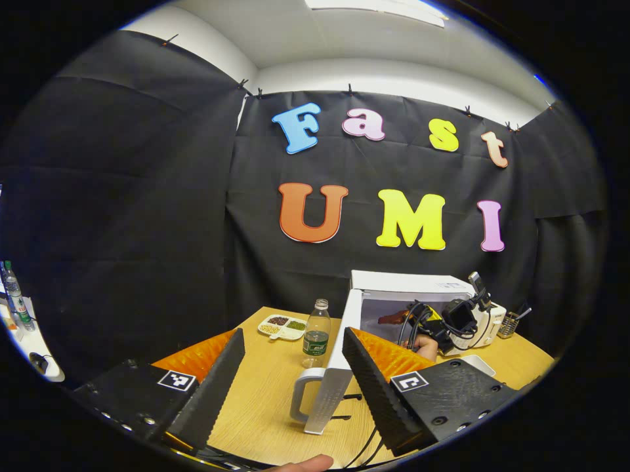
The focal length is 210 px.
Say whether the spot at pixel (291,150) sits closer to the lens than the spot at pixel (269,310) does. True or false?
False.
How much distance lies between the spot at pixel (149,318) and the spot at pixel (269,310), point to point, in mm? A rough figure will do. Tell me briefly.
Straight line: 497 millimetres.
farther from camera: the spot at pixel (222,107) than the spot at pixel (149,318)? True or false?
True.
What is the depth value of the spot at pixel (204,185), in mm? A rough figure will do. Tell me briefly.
Maybe 766 millimetres.
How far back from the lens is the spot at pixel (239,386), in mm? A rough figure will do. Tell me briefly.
Depth: 313 millimetres.
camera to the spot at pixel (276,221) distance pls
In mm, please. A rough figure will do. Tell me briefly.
Close to 910 millimetres.
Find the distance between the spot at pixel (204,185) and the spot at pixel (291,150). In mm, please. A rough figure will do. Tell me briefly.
Close to 459 millimetres.
